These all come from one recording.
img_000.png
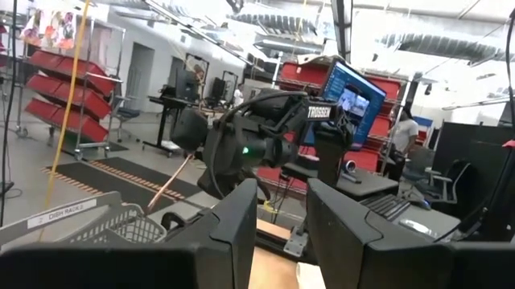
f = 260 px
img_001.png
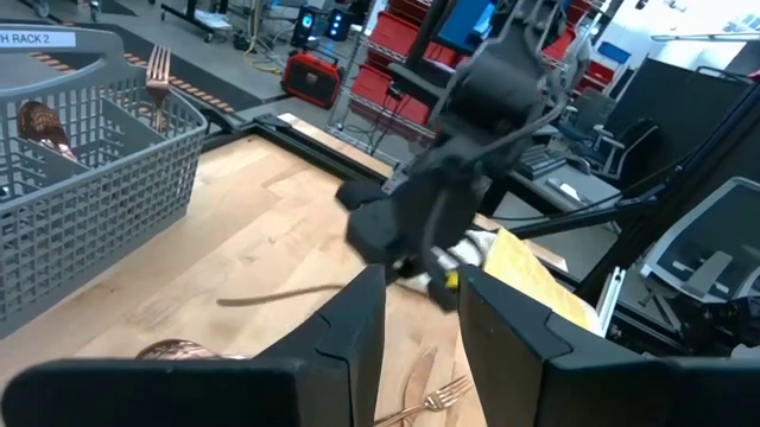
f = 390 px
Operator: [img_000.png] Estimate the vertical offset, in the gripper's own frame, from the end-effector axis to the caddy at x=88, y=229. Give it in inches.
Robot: down: 8.3
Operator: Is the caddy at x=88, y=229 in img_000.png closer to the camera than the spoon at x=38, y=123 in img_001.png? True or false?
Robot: false
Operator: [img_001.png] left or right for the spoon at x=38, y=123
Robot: left
